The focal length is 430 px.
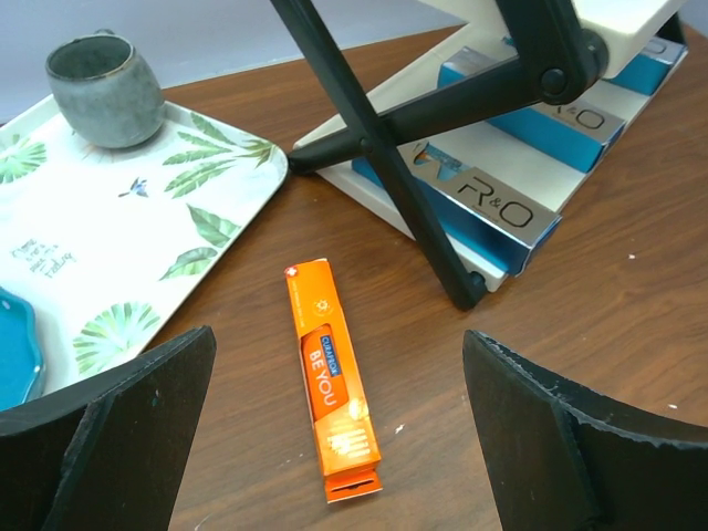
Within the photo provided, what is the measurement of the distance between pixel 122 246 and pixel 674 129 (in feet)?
2.017

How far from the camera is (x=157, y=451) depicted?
10.6 cm

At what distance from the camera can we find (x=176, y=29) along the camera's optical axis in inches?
20.25

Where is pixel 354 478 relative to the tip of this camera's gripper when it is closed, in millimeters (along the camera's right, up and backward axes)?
(4, -116, -140)

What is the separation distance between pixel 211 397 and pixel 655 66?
0.558m

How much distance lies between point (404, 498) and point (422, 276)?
180 millimetres

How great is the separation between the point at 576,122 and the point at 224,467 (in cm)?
42.1

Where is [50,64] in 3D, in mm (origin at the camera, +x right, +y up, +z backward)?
(-289, 190, -397)

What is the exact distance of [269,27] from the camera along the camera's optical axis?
21.68 inches

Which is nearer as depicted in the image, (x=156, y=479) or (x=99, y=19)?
(x=156, y=479)

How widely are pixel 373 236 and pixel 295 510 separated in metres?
0.236

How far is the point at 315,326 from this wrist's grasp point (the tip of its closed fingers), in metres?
0.177

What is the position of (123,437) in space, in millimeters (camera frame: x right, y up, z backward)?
(-50, -35, -90)

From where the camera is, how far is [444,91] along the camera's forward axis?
0.258 m

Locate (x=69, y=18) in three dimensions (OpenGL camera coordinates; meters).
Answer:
(-0.319, 0.274, -0.466)

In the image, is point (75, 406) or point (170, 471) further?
point (170, 471)

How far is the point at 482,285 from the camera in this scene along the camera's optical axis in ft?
1.178

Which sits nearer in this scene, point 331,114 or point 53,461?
point 53,461

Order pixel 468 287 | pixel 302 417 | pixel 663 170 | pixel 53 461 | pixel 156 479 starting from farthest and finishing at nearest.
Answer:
pixel 663 170 > pixel 468 287 > pixel 302 417 > pixel 156 479 > pixel 53 461

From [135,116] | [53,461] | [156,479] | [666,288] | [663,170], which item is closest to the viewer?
[53,461]

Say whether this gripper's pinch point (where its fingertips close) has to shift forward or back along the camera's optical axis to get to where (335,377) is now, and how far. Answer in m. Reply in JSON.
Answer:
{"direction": "forward", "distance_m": 0.161}

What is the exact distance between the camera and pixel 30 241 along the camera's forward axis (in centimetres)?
39.1

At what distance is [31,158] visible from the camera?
44.9cm

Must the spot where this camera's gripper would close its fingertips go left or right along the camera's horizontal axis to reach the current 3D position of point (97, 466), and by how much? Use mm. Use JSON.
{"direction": "left", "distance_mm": 42}

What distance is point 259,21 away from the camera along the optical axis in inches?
21.31

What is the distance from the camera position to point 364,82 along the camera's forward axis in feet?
1.767

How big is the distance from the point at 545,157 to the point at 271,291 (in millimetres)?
302
